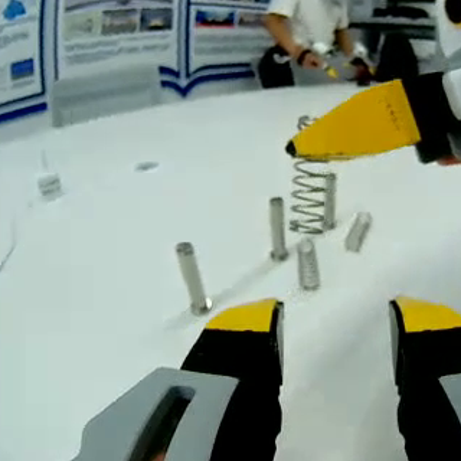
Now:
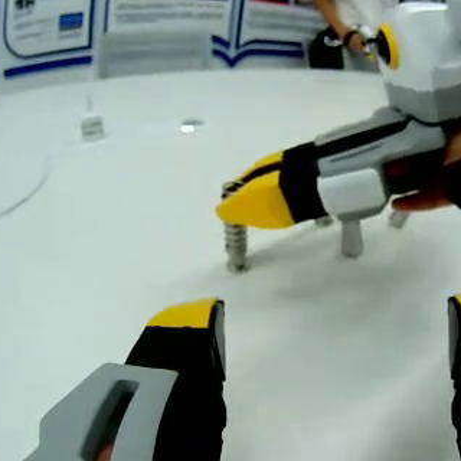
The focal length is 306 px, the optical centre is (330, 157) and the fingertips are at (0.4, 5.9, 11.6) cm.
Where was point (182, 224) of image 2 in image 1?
[148, 272]
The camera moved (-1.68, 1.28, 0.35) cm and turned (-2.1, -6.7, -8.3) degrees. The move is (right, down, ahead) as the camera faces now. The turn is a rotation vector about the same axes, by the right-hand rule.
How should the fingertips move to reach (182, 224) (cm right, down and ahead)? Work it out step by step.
Same point in image 1: (148, 272)
Lens distortion: too large to triangulate
Depth by eye ≈ 23.2 cm
Right of the camera ≈ -12.5 cm
Down from the camera ≈ 5.6 cm
From the fingertips = (right, down, depth) - fingertips = (-12.5, 5.6, 23.2) - (0.4, 5.9, 11.6) = (-12.9, -0.3, 11.6) cm
Between the fingers? no
